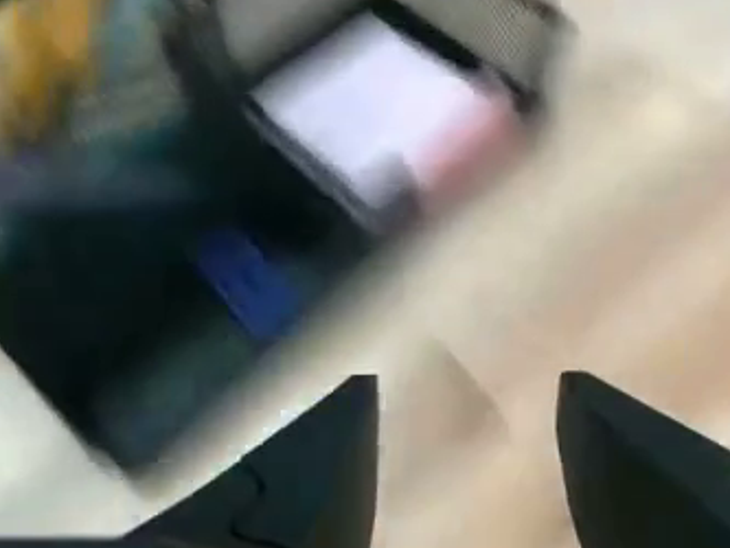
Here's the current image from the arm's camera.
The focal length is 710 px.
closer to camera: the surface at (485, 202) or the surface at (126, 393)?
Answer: surface at (126, 393)
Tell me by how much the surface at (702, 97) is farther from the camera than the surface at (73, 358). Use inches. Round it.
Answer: 3
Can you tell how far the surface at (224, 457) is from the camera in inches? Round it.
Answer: 9
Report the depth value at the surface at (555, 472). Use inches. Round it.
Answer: 9
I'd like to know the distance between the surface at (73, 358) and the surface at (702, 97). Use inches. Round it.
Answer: 10
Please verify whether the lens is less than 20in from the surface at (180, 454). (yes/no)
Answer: yes
